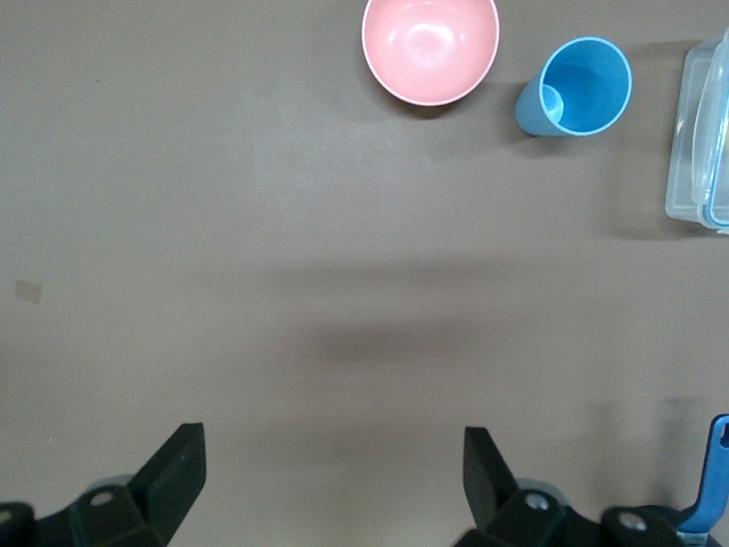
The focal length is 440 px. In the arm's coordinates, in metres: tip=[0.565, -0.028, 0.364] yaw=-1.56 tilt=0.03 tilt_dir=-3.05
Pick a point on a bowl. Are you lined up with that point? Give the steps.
Bowl: at (428, 48)
Going straight down, the gripper lands at: (354, 280)
Gap right in the picture: about 0.085 m
Gap up in the picture: about 0.252 m
Picture right, in the arm's axes = (cos(yaw), sin(yaw)) = (cos(-1.56), sin(-1.56)) = (0.011, -1.000)
Picture up, in the arm's axes = (-sin(yaw), cos(yaw)) = (1.000, 0.011)
Move = gap right * picture right + gap up * picture up = 0.085 * (0.011, -1.000) + 0.252 * (1.000, 0.011) = (0.253, -0.082) m
Goal = tip + move = (0.565, -0.028) + (0.253, -0.082) = (0.818, -0.110) m
Distance to move = sqrt(0.253^2 + (-0.082)^2) = 0.266 m
Lined up (within 0.02 m)? 0.266 >= 0.02, so no
